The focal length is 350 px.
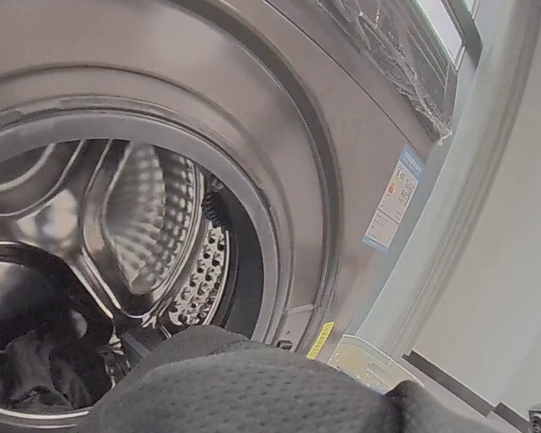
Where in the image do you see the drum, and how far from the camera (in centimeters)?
(61, 273), 44.7 centimeters

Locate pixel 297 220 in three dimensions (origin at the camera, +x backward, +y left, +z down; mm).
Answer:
(-302, -23, 3)

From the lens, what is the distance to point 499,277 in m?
2.11

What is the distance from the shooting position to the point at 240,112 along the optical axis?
0.24 m

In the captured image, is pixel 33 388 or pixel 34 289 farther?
pixel 34 289

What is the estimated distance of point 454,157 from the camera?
1867 mm

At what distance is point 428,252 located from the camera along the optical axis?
1822mm

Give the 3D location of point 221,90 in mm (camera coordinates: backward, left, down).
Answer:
(-222, 29, -81)

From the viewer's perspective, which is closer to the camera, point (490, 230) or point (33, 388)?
point (33, 388)

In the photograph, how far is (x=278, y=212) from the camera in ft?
0.94

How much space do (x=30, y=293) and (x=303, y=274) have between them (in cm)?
39.3

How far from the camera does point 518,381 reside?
194.0cm

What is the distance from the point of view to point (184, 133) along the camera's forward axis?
208 mm

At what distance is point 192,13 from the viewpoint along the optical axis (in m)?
0.19

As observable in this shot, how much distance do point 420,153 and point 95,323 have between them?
0.52 m

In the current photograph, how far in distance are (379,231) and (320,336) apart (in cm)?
13.0

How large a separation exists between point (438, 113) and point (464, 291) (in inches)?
88.29
